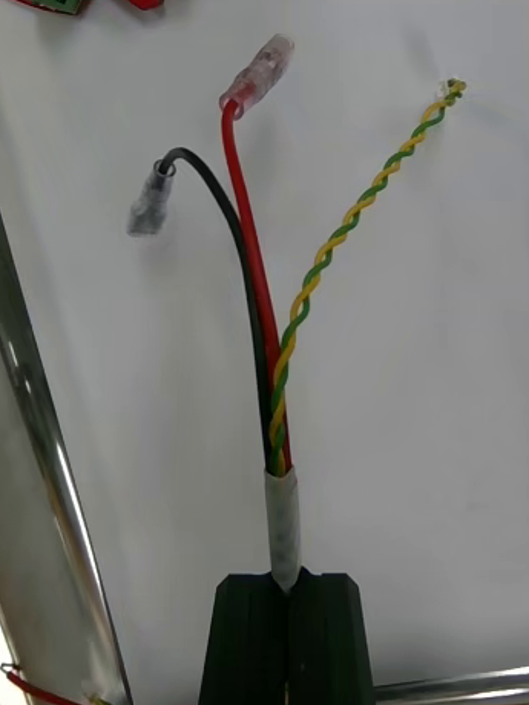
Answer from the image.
Q1. Can you tell how far pixel [161, 9] is from the camera?
A1. 13.7 centimetres

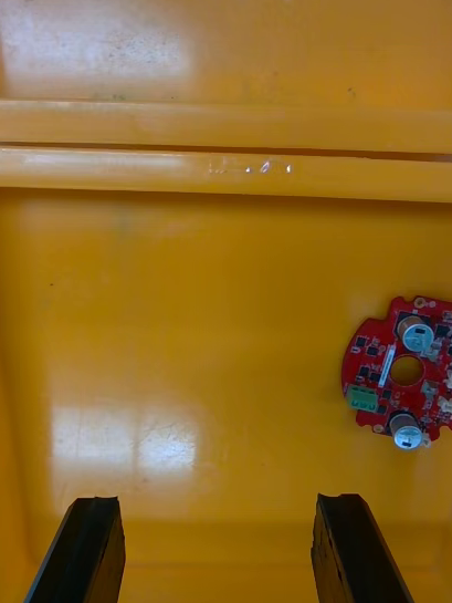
Q2. Can you tell how far pixel [145, 51] is from the camera?
A2. 20.9 centimetres

